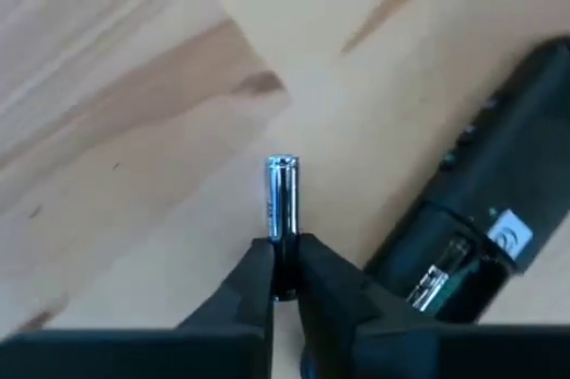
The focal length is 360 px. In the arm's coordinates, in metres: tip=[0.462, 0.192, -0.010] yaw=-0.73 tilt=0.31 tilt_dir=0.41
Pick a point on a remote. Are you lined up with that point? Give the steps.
Remote: pixel (499, 234)
Spot straight below the gripper: (286, 258)
Offset right in the image ≈ 0.052 m
Offset up in the image ≈ 0.011 m
Image right, in the arm's axes = (cos(yaw), sin(yaw)) = (cos(-0.73), sin(-0.73)) = (0.745, -0.667)
Image up, in the arm's axes = (-sin(yaw), cos(yaw)) = (0.667, 0.745)
Move = offset right × image right + offset up × image up = 0.052 × (0.745, -0.667) + 0.011 × (0.667, 0.745) = (0.046, -0.026) m
Goal = tip + move = (0.462, 0.192) + (0.046, -0.026) = (0.508, 0.166) m
Length of the move = √(0.046² + (-0.026)²) = 0.053 m
Lined up (within 0.02 m)? 0.053 ≥ 0.02, so no
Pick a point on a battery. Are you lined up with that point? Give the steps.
Battery: pixel (282, 202)
Spot straight below the gripper: (286, 258)
Offset right in the image ≈ -0.004 m
Offset up in the image ≈ 0.018 m
Image right, in the arm's axes = (cos(yaw), sin(yaw)) = (cos(-0.73), sin(-0.73)) = (0.745, -0.667)
Image up, in the arm's axes = (-sin(yaw), cos(yaw)) = (0.667, 0.745)
Move = offset right × image right + offset up × image up = -0.004 × (0.745, -0.667) + 0.018 × (0.667, 0.745) = (0.009, 0.016) m
Goal = tip + move = (0.462, 0.192) + (0.009, 0.016) = (0.471, 0.208) m
Length of the move = √(0.009² + 0.016²) = 0.018 m
Lined up (within 0.02 m)? 0.018 < 0.02, so yes
